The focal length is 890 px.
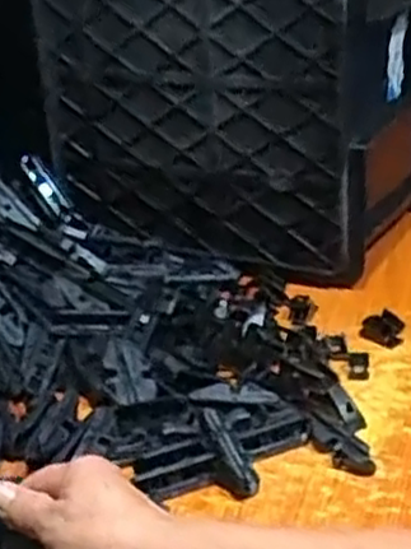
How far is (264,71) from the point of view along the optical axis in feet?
2.85

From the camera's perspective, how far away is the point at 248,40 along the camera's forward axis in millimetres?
862

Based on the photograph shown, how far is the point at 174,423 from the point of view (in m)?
0.68

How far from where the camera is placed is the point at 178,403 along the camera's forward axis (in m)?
0.69

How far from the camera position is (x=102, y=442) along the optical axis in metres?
0.66

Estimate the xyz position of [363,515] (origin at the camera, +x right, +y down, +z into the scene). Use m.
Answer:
(0.105, 0.160, 0.579)

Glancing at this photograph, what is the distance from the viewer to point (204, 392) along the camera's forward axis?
27.95 inches

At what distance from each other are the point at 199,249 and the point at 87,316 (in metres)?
0.20

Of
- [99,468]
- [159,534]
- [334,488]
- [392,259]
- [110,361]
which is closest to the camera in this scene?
[159,534]

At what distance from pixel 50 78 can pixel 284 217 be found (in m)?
0.28

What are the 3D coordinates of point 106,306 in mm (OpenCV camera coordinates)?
(-90, 30, 821)

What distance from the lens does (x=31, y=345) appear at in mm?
784

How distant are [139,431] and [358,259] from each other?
1.094 ft

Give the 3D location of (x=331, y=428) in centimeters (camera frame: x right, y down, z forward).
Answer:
(9.4, 11.5, 65.6)

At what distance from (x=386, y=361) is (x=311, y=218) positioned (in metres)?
0.19

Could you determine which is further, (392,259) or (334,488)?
(392,259)

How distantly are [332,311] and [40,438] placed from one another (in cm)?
32.5

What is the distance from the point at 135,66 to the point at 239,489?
0.48 m

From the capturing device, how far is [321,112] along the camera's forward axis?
87.0cm

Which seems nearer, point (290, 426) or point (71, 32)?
point (290, 426)

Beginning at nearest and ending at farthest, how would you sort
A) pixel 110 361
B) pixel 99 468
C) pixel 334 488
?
pixel 99 468
pixel 334 488
pixel 110 361

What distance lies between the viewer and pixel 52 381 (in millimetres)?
748

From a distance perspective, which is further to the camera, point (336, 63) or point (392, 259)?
point (392, 259)
